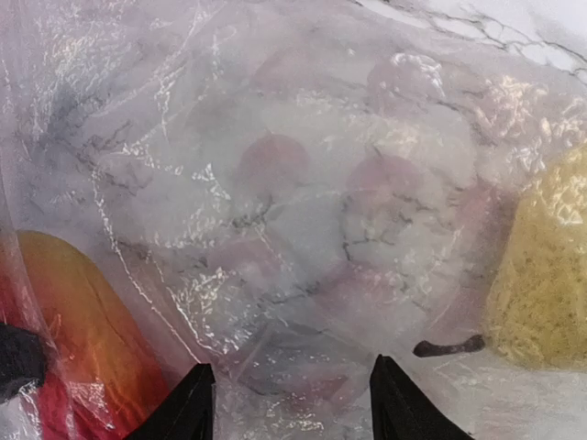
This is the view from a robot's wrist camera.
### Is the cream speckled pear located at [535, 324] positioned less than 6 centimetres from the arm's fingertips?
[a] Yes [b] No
[b] No

